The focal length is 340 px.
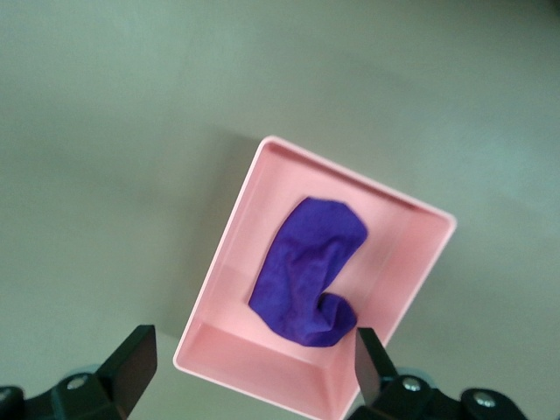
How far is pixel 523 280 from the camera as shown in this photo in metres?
0.506

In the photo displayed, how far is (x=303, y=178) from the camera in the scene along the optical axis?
47.6 centimetres

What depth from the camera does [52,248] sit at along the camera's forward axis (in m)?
0.506

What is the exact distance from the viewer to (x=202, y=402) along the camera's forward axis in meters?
0.568

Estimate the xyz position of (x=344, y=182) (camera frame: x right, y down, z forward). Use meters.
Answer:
(0.087, -0.041, 0.476)

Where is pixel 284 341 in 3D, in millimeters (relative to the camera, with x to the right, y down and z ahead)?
(4, 208, 540)

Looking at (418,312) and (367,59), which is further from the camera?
(418,312)

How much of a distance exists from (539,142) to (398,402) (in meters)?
0.505

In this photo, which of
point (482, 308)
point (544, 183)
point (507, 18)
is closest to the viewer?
point (507, 18)

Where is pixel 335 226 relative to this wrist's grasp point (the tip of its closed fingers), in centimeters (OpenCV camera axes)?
(8.7, -3.9, 32.0)

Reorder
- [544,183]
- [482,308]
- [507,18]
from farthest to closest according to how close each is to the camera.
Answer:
1. [482,308]
2. [544,183]
3. [507,18]

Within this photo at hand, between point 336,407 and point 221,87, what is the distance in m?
0.468

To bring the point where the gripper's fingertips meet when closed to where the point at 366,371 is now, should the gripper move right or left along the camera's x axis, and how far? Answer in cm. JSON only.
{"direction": "right", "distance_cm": 4.3}

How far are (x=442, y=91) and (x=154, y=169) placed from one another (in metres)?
0.406

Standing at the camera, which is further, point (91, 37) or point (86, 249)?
point (86, 249)

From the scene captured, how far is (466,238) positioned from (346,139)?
0.753ft

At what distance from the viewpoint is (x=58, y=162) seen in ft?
1.556

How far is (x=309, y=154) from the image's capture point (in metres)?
0.376

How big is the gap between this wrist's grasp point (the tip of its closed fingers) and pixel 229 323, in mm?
395

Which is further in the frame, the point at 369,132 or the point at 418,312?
the point at 418,312

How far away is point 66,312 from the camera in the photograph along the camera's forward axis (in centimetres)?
53.2

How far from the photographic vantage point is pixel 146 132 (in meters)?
0.465

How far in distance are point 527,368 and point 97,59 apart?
790 mm

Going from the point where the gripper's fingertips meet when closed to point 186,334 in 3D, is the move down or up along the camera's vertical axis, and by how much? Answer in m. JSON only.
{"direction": "down", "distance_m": 0.098}

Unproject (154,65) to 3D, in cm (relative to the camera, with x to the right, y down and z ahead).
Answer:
(-16.9, -19.3, 44.4)

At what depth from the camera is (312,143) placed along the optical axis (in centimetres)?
46.5

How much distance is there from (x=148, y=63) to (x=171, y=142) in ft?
0.345
